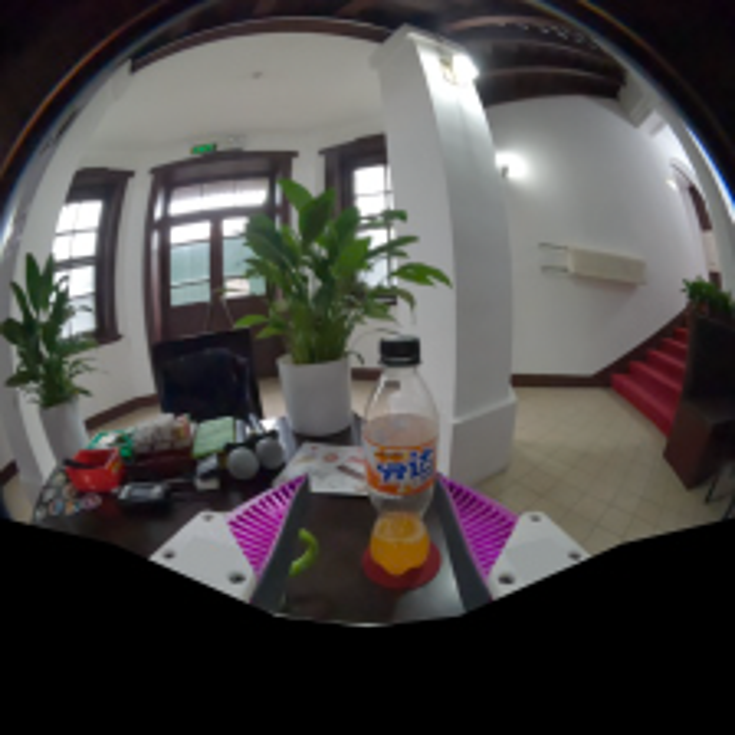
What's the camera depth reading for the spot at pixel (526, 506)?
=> ~1.062 meters
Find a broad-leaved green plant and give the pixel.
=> (323, 280)
